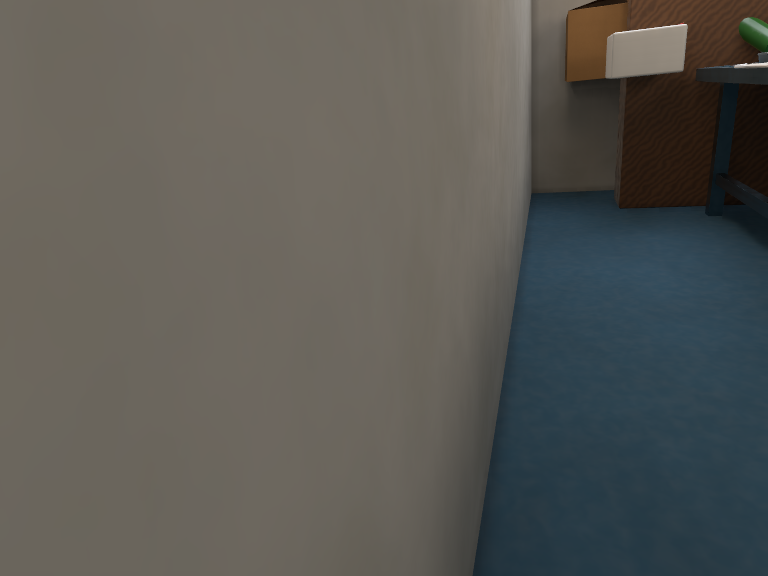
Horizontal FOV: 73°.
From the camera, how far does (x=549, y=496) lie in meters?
1.11

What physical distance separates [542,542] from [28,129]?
3.575 feet

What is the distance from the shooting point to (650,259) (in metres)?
2.39

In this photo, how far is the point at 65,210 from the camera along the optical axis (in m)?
0.14

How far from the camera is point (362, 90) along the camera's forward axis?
363 mm

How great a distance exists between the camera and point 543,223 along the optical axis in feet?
10.34

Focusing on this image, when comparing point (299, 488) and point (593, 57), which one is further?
point (593, 57)

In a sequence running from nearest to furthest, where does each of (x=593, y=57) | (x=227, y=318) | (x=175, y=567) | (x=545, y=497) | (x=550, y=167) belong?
(x=175, y=567)
(x=227, y=318)
(x=545, y=497)
(x=593, y=57)
(x=550, y=167)

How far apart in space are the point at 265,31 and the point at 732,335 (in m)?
1.86

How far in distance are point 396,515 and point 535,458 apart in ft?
2.82

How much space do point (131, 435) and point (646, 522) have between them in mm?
1119

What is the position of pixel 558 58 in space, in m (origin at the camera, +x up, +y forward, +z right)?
(1.591, 3.621, 1.209)

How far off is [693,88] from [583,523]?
9.313 ft

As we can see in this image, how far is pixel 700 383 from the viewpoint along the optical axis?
1.44 m

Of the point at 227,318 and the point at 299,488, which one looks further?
the point at 299,488

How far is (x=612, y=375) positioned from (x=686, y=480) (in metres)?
0.44

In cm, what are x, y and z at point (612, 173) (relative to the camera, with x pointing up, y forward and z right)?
(83.0, 378.9, 165.7)

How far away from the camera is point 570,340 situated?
5.718 feet

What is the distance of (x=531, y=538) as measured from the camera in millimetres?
1011

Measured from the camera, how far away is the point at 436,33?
0.60m

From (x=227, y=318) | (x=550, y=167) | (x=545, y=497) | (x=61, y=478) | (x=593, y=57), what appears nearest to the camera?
(x=61, y=478)

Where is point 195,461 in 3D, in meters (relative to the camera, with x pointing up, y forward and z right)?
(-0.064, 0.194, -0.070)

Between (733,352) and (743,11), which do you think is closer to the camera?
(733,352)
